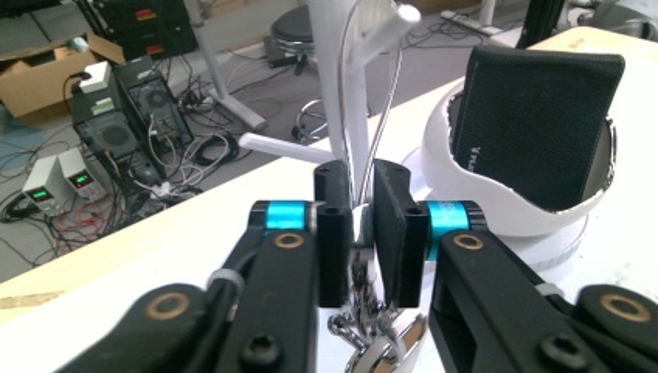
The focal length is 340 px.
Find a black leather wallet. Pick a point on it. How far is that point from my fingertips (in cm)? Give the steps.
Where the fingertips would meet: pixel (357, 208), depth ≈ 11.4 cm
Black leather wallet: pixel (528, 123), depth ≈ 23.2 cm
Ahead = object depth - fingertip depth = 23.2 - 11.4 = 11.8 cm
Right of the fingertips ≈ 12.9 cm
Down from the fingertips ≈ -5.1 cm
Distance = √(ahead² + right² + down²) = √(11.8² + 12.9² + (-5.1)²) = 18.2 cm
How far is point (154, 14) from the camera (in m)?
2.24
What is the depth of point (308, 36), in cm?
98.9
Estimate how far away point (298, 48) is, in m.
1.01
